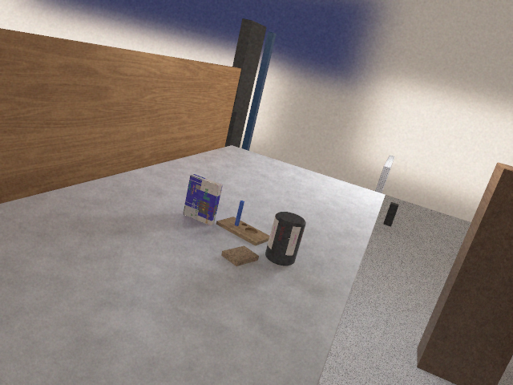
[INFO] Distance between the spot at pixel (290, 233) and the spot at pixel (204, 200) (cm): 26.4 centimeters
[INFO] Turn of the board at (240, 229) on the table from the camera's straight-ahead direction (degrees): 57 deg
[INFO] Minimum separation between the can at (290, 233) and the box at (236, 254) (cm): 2.6 centimeters
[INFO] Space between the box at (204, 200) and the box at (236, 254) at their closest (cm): 13.6 centimeters
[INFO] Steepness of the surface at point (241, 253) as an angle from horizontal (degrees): 0 deg
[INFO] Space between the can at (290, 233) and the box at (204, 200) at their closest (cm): 17.2 centimeters
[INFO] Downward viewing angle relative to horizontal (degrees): 18 deg
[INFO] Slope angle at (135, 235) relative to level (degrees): 0 deg
